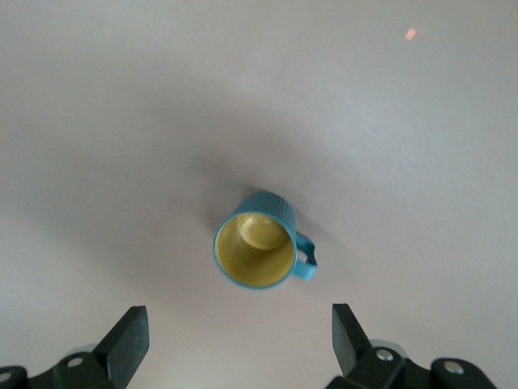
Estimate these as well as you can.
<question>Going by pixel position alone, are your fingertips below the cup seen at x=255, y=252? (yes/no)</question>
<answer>Yes.</answer>
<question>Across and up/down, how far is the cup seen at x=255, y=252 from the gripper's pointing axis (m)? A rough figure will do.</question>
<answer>It's 0.01 m right and 0.03 m down in the gripper's frame.</answer>
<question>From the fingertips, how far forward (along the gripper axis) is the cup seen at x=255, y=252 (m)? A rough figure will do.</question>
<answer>0.20 m from the fingertips.</answer>
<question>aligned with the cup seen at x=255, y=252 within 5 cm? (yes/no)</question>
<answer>Yes.</answer>
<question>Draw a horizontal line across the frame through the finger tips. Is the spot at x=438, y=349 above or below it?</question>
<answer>The spot at x=438, y=349 appears below the finger tips in the frame.</answer>
